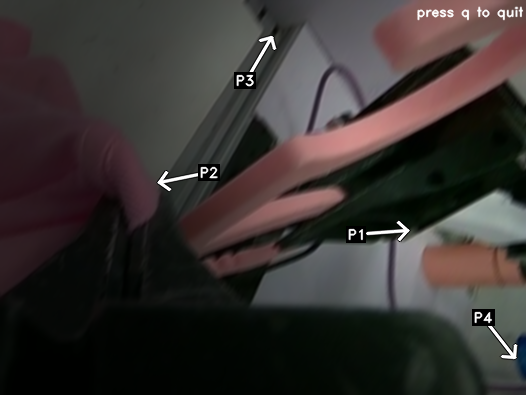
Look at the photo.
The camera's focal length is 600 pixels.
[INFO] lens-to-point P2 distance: 55.6 centimeters
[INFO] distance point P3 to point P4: 56.1 centimeters
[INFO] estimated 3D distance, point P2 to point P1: 27.2 centimeters
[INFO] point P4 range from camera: 92.5 centimeters
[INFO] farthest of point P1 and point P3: point P3
